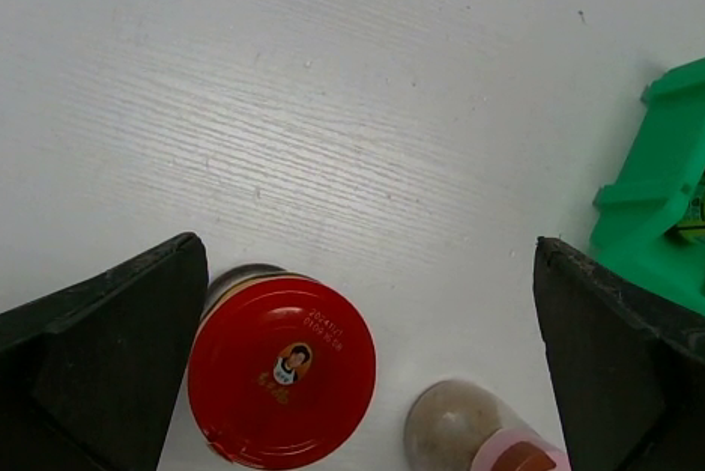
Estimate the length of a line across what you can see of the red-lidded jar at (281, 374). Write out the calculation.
Real span ≈ 6.5 cm
Opposite edges: (255, 466), (309, 278)
Span in pixels = √((309 - 255)² + (466 - 278)²) = 196 px
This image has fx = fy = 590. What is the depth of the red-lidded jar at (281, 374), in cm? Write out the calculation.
Distance from the camera = focal length × real span / span in pixels = 590 × 6.5 / 196 = 19.6 cm
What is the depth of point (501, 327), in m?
0.377
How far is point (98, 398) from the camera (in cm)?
9.7
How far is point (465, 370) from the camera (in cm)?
36.7
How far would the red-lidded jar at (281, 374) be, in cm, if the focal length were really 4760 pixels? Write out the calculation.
Distance from the camera = focal length × real span / span in pixels = 4760 × 6.5 / 196 = 157.9 cm
